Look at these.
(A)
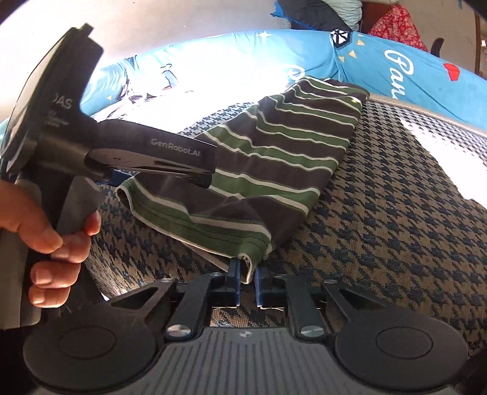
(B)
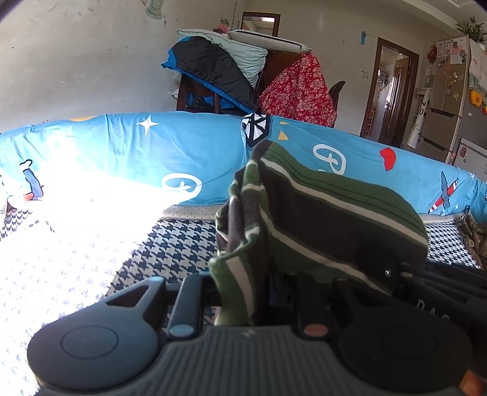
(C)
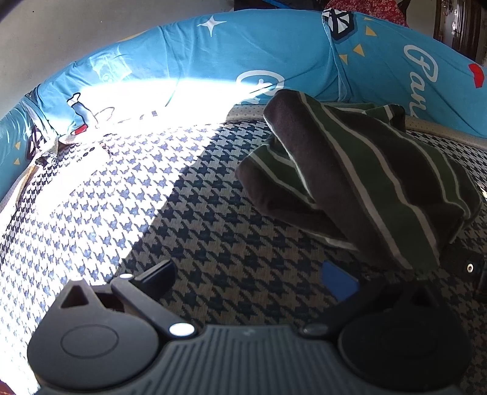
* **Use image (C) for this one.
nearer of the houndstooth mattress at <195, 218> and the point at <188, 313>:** The point at <188, 313>.
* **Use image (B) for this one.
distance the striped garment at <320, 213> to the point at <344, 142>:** 34.5 centimetres.
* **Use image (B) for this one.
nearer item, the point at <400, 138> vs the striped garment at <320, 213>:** The striped garment at <320, 213>.
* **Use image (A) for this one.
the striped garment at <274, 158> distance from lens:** 27.2 centimetres.
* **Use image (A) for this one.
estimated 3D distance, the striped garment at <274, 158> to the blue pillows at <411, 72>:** 49.7 centimetres.
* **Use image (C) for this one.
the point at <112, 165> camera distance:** 30.2 centimetres.
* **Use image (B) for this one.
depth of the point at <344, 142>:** 43.8 centimetres.
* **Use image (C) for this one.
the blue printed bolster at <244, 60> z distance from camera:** 30.0 centimetres.
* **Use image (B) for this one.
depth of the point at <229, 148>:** 40.0 centimetres.
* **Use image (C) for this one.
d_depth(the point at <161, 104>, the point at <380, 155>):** 21.3 centimetres.
